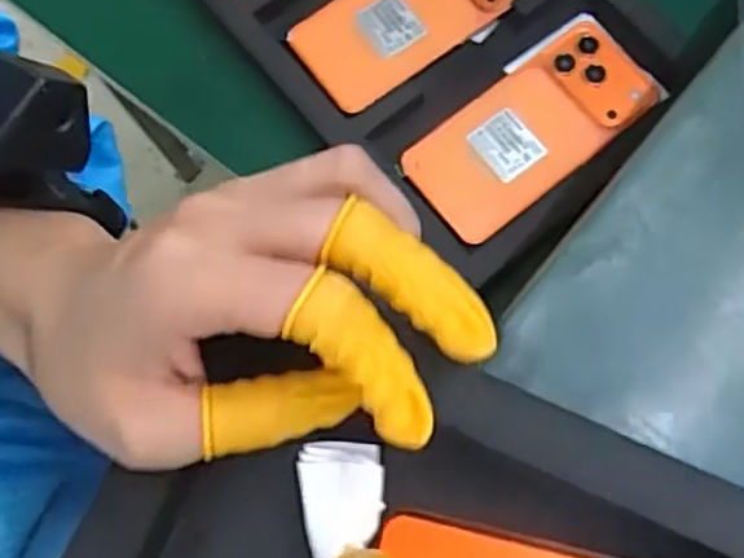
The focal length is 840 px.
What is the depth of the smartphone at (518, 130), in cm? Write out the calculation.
Opposite edges: (432, 208), (625, 52)
Real size across the view ≈ 16.0 cm
Apparent size = √((625 - 432)² + (208 - 52)²) = 248 px
Distance = focal length × real size / apparent size = 840 × 16.0 / 248 = 54.2 cm
